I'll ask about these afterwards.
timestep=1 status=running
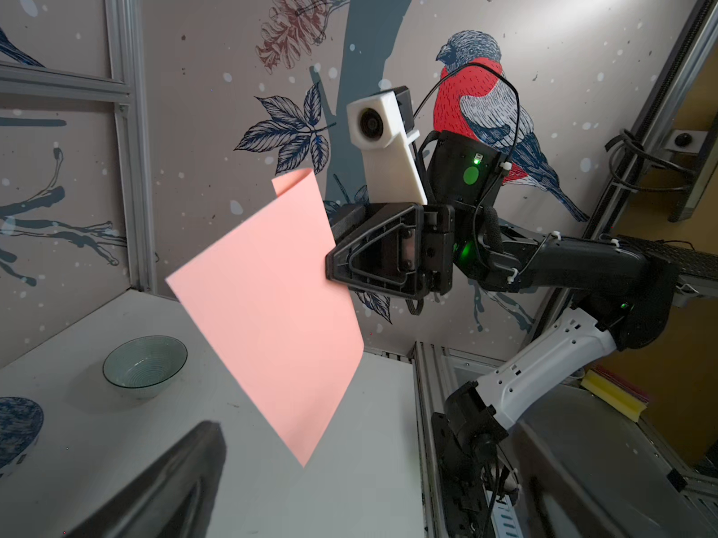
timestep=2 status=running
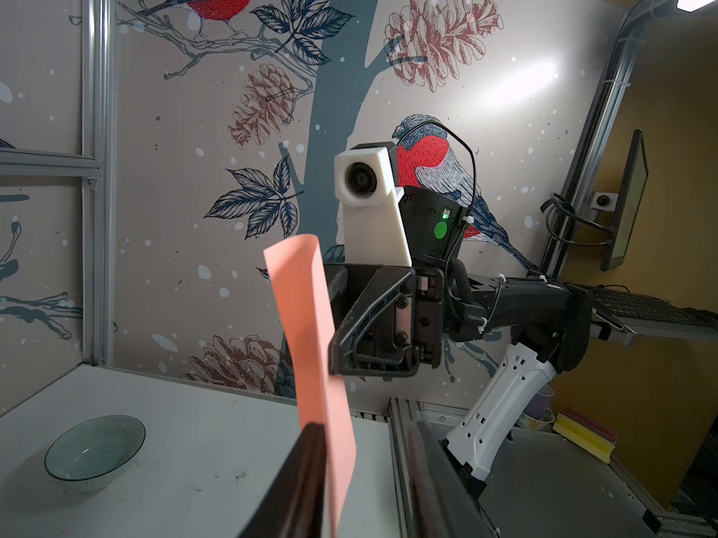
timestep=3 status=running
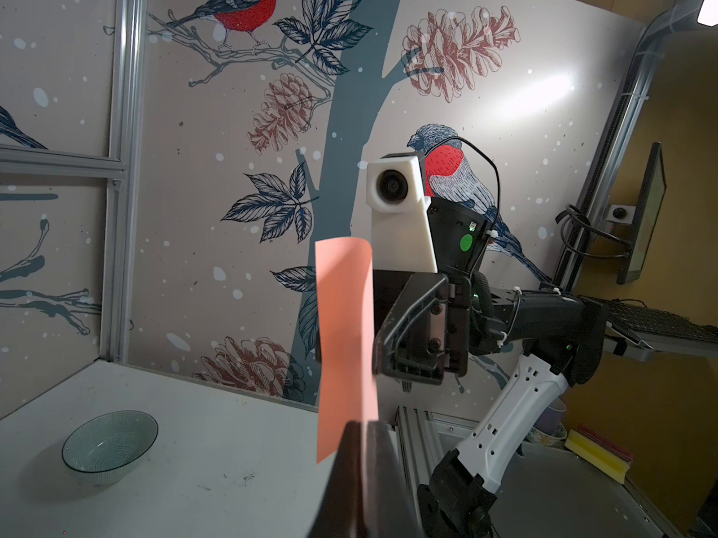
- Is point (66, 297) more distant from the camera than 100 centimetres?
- Nope.
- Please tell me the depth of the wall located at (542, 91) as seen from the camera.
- 62.4 centimetres.
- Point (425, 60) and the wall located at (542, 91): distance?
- 26.0 centimetres.
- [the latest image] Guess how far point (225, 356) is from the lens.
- 78.9 centimetres.
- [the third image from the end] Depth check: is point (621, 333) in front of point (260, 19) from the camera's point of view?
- Yep.
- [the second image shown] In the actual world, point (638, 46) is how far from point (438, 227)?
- 68.9 centimetres.
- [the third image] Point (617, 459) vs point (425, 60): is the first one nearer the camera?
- Nope.
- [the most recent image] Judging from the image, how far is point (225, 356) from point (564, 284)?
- 84.4 centimetres.
